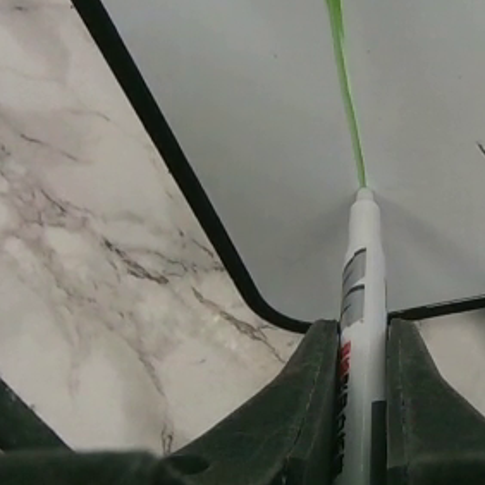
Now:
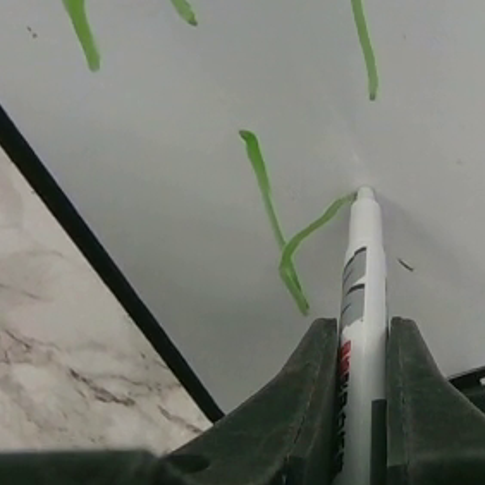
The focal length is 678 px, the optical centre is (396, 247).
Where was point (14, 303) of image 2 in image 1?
[52, 162]
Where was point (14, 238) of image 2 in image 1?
[57, 93]
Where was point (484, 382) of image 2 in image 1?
out of view
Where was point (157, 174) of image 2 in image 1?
[214, 3]
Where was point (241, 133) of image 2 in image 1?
out of view
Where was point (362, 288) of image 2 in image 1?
moved
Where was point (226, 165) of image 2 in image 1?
[295, 1]
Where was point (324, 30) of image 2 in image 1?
out of view
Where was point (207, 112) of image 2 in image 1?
out of view
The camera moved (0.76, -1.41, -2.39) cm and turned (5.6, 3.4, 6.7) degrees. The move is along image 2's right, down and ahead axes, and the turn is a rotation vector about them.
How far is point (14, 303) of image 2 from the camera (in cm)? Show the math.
Same point in image 1: (52, 162)
Lens distortion: small
With the camera's turn undone = (52, 162) rotated by (-5.6, -3.4, -6.7) degrees = (-2, 271)
Shift in y = 271 − 303 = -32 px
Pixels from centre = 271 − 247 = 24 px
Depth = (focal length × move down − pixels from centre × move ahead) ÷ shift = (678 × (-1.41) − 24 × (-2.39)) ÷ (-32) = (-955.98 − (-57.36)) ÷ (-32) = -898.62 ÷ (-32) = 28.1 cm
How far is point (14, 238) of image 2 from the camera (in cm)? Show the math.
Same point in image 1: (57, 93)
Lens distortion: small
With the camera's turn undone = (57, 93) rotated by (-5.6, -3.4, -6.7) degrees = (-2, 201)
Shift in y = 201 − 238 = -37 px
Pixels from centre = 201 − 247 = -46 px
Depth = (focal length × move down − pixels from centre × move ahead) ÷ shift = (678 × (-1.41) − (-46) × (-2.39)) ÷ (-37) = (-955.98 − 109.94) ÷ (-37) = -1065.92 ÷ (-37) = 28.8 cm
